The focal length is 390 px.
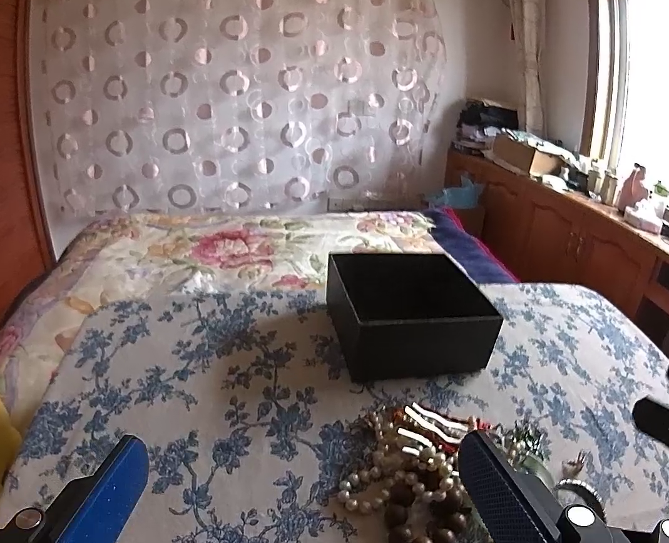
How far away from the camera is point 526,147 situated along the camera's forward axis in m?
1.653

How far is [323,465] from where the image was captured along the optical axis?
8.73 inches

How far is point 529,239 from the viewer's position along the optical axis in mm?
1663

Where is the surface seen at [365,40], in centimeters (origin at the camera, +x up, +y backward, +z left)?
(129.5, -186.5, -19.2)

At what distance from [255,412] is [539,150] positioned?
5.991ft

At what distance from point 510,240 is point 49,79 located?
256.3 cm

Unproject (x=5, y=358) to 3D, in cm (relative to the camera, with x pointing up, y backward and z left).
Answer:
(-14.4, -53.5, 63.9)

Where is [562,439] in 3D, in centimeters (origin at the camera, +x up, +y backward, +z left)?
(-12.4, -24.5, -18.4)

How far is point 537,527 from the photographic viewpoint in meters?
0.058

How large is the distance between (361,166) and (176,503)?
2.152 meters

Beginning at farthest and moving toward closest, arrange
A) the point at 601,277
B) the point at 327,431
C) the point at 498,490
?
the point at 601,277, the point at 327,431, the point at 498,490

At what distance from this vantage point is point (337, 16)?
1777 mm

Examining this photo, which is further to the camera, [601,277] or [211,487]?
[601,277]

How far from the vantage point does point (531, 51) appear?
173.8cm

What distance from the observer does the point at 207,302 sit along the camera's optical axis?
386 millimetres

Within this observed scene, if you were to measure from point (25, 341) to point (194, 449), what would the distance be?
0.642 meters

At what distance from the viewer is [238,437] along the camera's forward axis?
236 millimetres

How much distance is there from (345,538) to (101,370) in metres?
0.243

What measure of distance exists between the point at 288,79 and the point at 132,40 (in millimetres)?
875

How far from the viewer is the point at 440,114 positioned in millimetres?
2161

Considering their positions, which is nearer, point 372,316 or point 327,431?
point 327,431

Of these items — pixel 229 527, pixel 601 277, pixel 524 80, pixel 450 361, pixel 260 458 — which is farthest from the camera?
pixel 524 80

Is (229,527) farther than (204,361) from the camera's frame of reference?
No
